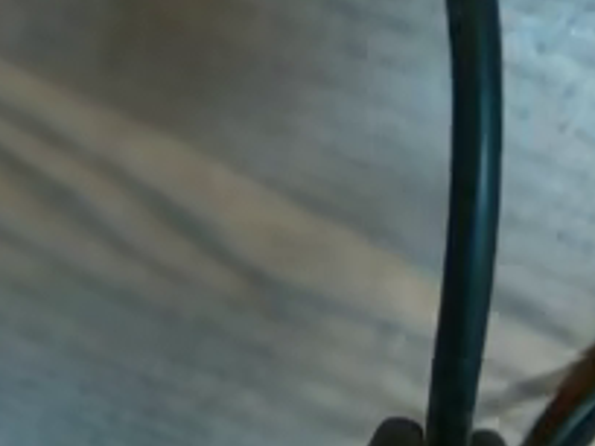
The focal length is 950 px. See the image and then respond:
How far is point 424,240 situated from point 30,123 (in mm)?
58

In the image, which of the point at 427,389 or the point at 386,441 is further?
the point at 427,389

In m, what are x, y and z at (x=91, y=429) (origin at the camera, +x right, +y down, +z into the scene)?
(-0.029, 0.030, 0.149)

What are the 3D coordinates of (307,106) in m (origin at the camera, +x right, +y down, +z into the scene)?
(0.002, -0.017, 0.137)

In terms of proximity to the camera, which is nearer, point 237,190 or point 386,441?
point 386,441

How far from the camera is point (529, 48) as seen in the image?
0.437 ft

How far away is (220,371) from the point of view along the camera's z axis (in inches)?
5.76

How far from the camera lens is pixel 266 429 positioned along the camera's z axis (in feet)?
0.487

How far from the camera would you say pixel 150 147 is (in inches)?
5.45

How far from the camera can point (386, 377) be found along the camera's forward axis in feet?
0.481

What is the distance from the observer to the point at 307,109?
13.7cm

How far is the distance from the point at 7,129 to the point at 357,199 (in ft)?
0.162

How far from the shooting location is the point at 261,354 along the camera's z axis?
14.6 centimetres

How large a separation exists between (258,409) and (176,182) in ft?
0.120

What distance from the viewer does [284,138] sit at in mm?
138

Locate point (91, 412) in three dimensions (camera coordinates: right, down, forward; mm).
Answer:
(-29, 27, 148)

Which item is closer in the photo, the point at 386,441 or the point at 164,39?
the point at 386,441

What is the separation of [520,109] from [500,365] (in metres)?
0.040

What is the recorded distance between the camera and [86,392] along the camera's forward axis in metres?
0.147

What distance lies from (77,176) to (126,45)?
0.065ft
